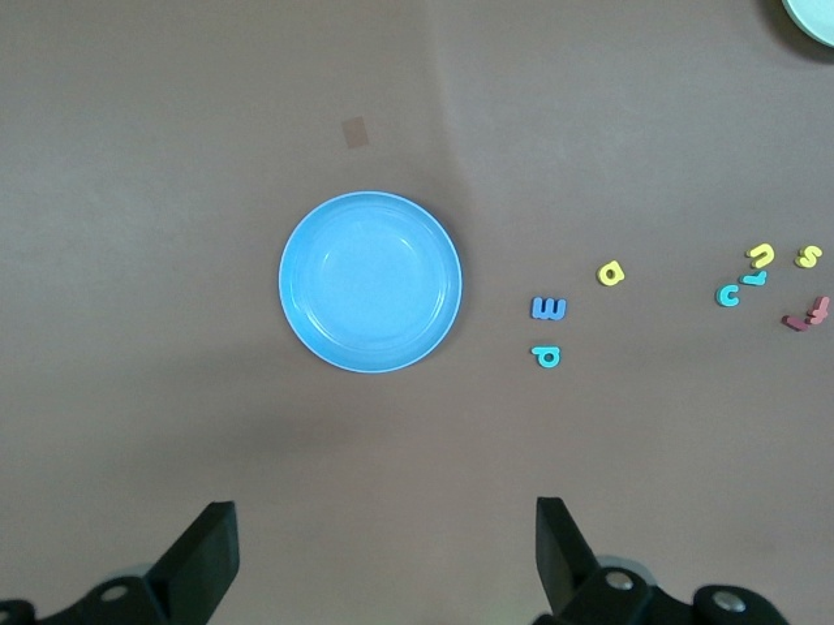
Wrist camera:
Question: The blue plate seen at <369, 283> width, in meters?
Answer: 0.197 meters

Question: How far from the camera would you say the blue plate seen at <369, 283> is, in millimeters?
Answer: 566 millimeters

